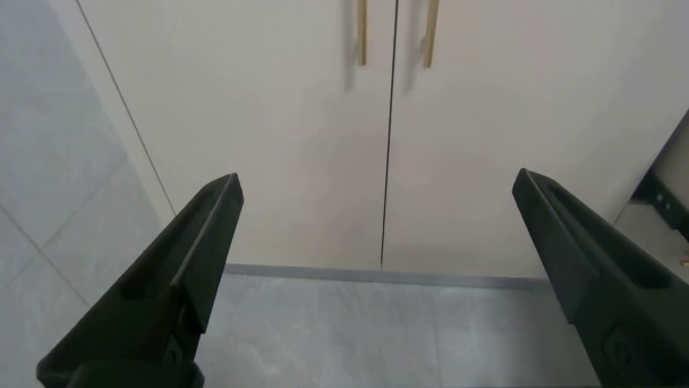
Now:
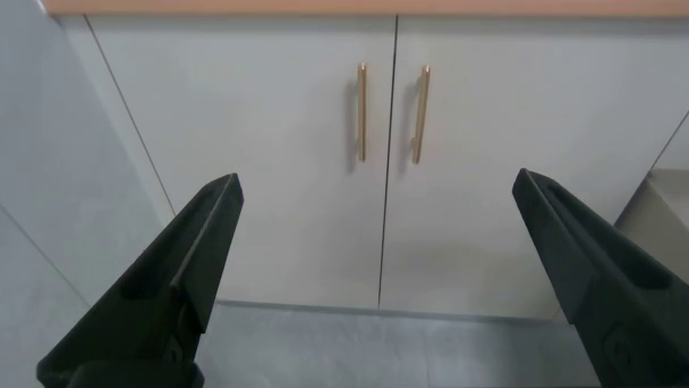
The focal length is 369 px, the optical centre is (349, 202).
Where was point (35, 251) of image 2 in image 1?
out of view
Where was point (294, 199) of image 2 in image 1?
[283, 126]
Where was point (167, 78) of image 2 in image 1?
out of view
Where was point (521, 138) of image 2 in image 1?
[553, 35]
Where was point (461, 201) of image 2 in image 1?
[479, 125]
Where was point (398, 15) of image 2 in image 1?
out of view
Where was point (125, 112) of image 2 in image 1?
[80, 10]
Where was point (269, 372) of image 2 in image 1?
[258, 344]
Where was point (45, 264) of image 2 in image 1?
out of view
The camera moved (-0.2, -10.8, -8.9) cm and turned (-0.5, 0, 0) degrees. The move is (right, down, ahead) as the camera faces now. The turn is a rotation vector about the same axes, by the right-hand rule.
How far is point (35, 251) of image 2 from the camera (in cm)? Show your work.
In image 1: out of view, so can't triangulate
Estimated depth ~ 44.4 cm
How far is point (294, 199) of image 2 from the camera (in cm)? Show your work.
In image 1: (283, 126)
Lens distortion: small
Corrected for the turn = (283, 126) rotated by (0.5, 0, 0) degrees = (283, 123)
Parallax in y = 123 - 199 = -76 px
Pixels from centre = 123 - 202 = -79 px
Depth = (focal length * move down - pixels from centre * move ahead) / parallax = (369 * (-10.8) - (-79) * (-8.9)) / (-76) = (-3985.2 - 703.1) / (-76) = -4688.3 / (-76) = 61.7 cm
